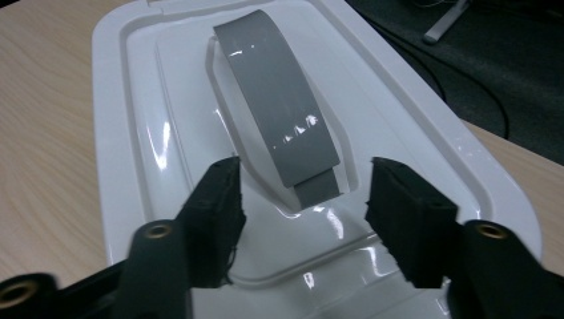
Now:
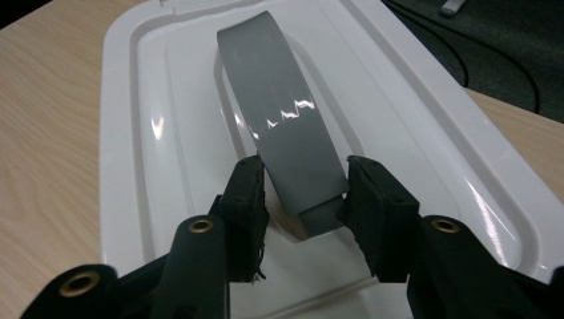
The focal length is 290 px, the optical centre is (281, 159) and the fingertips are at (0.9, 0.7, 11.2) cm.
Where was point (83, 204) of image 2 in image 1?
[61, 198]
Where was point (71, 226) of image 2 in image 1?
[44, 219]
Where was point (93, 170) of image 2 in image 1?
[73, 163]
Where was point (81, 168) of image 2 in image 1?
[58, 159]
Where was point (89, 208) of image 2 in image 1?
[68, 204]
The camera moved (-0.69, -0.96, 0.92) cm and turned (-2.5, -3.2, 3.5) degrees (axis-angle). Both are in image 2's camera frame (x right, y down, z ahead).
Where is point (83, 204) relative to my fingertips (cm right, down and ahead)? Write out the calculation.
Same point in image 1: (61, 198)
Lens distortion: small
Corrected for the turn = (61, 198) rotated by (2.5, 3.2, -3.5) degrees = (89, 196)
Shift in y = 196 - 204 = -8 px, too small to triangulate
Estimated depth ≈ 26.3 cm
Right of the camera ≈ -18.2 cm
Down from the camera ≈ 4.1 cm
Offset = (right, down, depth) - fingertips = (-18.2, 4.1, 26.3) - (0.9, 0.7, 11.2) = (-19.1, 3.4, 15.1) cm
Between the fingers? no
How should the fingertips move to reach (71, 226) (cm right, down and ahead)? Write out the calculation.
Same point in image 1: (44, 219)
Lens distortion: small
Corrected for the turn = (44, 219) rotated by (2.5, 3.2, -3.5) degrees = (75, 217)
Shift in y = 217 - 226 = -9 px, too small to triangulate
Estimated depth ≈ 25.3 cm
Right of the camera ≈ -18.6 cm
Down from the camera ≈ 6.0 cm
Offset = (right, down, depth) - fingertips = (-18.6, 6.0, 25.3) - (0.9, 0.7, 11.2) = (-19.5, 5.3, 14.1) cm
Between the fingers? no
